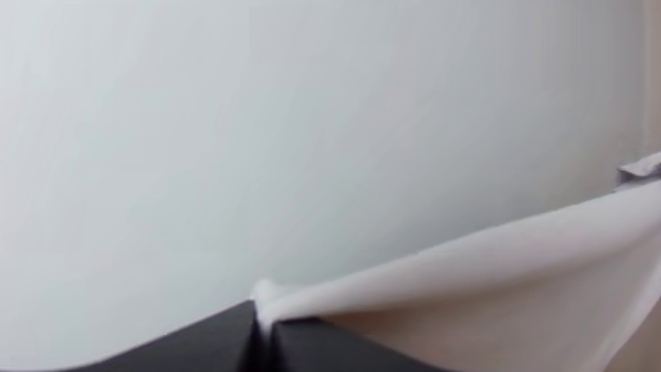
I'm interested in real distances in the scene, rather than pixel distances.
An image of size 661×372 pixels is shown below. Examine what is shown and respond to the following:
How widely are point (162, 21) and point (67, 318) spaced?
0.40 meters

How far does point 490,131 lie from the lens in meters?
0.69

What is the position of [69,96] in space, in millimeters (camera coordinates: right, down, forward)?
(-295, -106, 440)

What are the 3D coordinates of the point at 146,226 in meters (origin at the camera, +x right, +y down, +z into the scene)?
(-0.224, 0.050, 0.511)

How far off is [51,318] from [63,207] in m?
0.16

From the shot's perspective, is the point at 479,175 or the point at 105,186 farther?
the point at 479,175

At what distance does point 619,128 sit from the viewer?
866 mm

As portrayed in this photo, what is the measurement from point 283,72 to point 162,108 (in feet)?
0.51

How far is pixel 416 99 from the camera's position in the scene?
0.62 meters

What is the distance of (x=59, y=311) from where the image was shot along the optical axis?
0.48 m

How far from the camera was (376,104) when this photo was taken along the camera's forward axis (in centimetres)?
59.8

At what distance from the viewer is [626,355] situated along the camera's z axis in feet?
3.13

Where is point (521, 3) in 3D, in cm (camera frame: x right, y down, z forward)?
(34.0, -31.1, 67.1)

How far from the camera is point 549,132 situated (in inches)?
29.70

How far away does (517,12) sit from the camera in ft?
2.20

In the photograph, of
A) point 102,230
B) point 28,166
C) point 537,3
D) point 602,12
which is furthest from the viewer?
point 602,12

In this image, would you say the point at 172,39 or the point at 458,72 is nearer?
the point at 172,39

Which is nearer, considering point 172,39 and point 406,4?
point 172,39

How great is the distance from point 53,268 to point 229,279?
234 mm

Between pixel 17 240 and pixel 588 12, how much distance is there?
1062 mm

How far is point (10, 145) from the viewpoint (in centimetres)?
42.1

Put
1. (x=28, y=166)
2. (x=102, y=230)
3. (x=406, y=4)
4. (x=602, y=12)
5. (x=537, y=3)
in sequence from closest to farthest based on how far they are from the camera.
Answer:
(x=28, y=166) → (x=102, y=230) → (x=406, y=4) → (x=537, y=3) → (x=602, y=12)

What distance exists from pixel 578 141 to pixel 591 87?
118 millimetres
